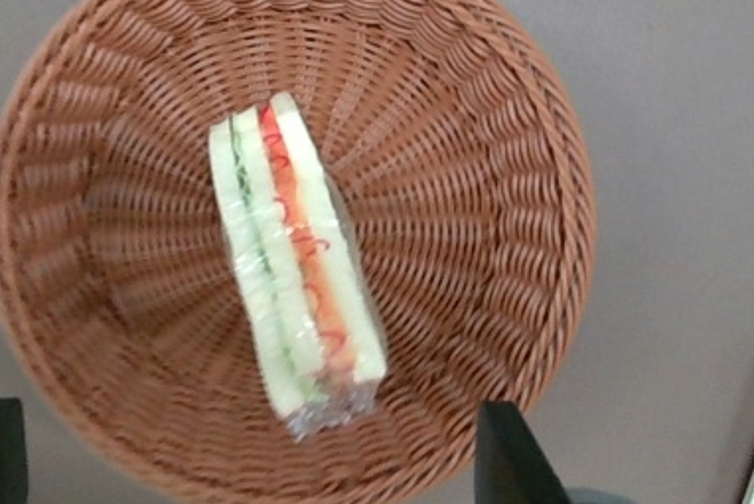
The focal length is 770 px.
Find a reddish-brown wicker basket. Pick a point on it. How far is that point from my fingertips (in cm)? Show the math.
Where the fingertips would meet: at (256, 412), depth ≈ 16.3 cm
Reddish-brown wicker basket: at (441, 121), depth ≈ 39.8 cm
Ahead = object depth - fingertip depth = 39.8 - 16.3 = 23.5 cm
Right of the fingertips ≈ 7.9 cm
Down from the fingertips ≈ -7.6 cm
Straight-line distance = √(ahead² + right² + down²) = √(23.5² + 7.9² + (-7.6)²) = 25.9 cm
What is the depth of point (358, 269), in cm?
33.0
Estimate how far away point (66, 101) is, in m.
0.371
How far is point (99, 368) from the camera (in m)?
0.399
